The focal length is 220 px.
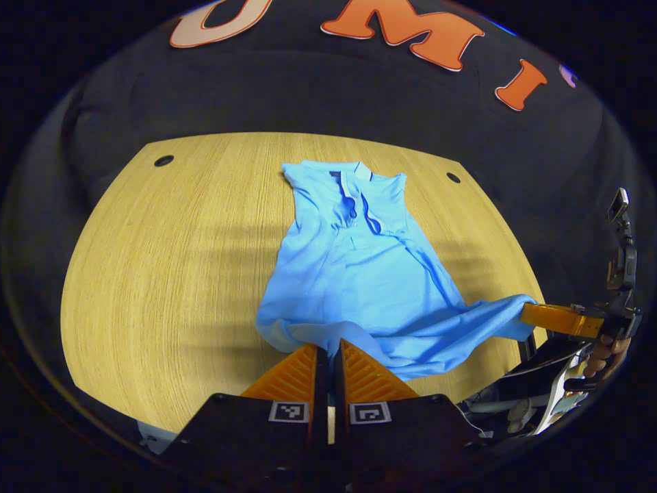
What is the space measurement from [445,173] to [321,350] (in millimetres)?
728

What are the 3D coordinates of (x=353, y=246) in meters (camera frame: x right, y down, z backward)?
(0.041, 0.001, -0.357)

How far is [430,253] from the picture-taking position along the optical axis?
0.37m

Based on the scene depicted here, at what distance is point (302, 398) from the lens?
0.236ft

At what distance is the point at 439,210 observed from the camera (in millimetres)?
479

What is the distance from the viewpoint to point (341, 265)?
1.074 ft

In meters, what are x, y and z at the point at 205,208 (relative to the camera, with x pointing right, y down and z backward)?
(-0.225, -0.080, -0.351)

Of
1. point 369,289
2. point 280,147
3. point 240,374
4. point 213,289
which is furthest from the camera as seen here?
point 280,147

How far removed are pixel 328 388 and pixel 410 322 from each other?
0.796ft

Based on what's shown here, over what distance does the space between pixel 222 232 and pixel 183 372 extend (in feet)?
0.82

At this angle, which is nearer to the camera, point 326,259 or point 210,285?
point 210,285

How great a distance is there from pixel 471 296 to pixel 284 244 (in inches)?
13.88

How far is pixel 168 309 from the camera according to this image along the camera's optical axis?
0.754 feet

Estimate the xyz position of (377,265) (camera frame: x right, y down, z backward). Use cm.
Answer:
(7.8, 3.4, -34.2)

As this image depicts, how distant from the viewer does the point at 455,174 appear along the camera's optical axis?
646mm

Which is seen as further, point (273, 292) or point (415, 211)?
point (415, 211)

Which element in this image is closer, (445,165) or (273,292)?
(273,292)

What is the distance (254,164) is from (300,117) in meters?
0.22

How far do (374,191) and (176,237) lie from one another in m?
0.40

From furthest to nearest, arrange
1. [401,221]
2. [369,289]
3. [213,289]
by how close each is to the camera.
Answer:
[401,221] → [369,289] → [213,289]

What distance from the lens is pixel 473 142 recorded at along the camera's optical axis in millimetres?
579

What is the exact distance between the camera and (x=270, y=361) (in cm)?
22.5

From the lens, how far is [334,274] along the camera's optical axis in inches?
12.35
